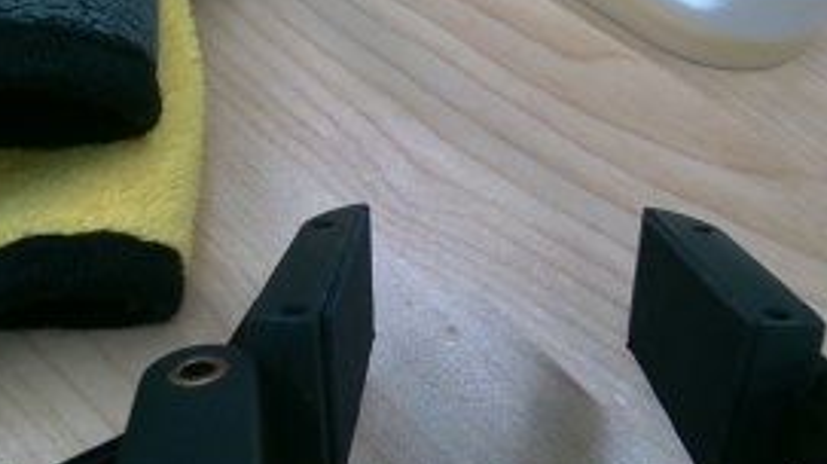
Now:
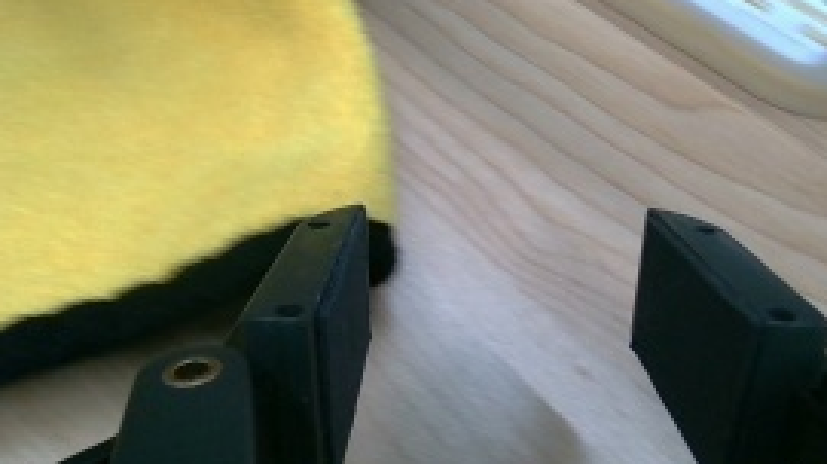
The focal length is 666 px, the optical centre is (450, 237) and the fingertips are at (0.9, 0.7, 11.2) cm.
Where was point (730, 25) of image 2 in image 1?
out of view
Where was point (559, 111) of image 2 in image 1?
[446, 62]
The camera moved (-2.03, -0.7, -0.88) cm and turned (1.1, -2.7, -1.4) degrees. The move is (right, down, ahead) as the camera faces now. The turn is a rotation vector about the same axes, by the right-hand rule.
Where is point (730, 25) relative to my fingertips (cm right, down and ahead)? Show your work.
Match in image 1: out of view, so can't triangulate
Estimated depth ~ 17.3 cm
Right of the camera = (x - centre x) * depth / focal length = (730 - 450) * 17.3 / 666 = 7.3 cm
Down from the camera = (y - centre y) * depth / focal length = (25 - 237) * 17.3 / 666 = -5.5 cm
Offset = (right, down, depth) - fingertips = (7.3, -5.5, 17.3) - (0.9, 0.7, 11.2) = (6.4, -6.2, 6.1) cm
Between the fingers? no
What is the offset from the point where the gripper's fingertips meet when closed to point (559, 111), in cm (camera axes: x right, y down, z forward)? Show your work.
Match in image 1: (446, 62)
Lens distortion: small
Corrected for the turn = (446, 62) rotated by (-1.1, 2.7, 1.4) degrees = (481, 76)
Disparity in x = 481 - 559 = -78 px
Pixels from centre = 481 - 450 = 31 px
Depth = (focal length * move right - pixels from centre * move ahead) / disparity = (666 * (-2.03) - 31 * (-0.88)) / (-78) = (-1351.98 - (-27.28)) / (-78) = -1324.7 / (-78) = 17.0 cm
Right of the camera = (x - centre x) * depth / focal length = (559 - 450) * 17.0 / 666 = 2.8 cm
Down from the camera = (y - centre y) * depth / focal length = (111 - 237) * 17.0 / 666 = -3.2 cm
Offset = (right, down, depth) - fingertips = (2.8, -3.2, 17.0) - (0.9, 0.7, 11.2) = (1.9, -3.9, 5.8) cm
Between the fingers? no
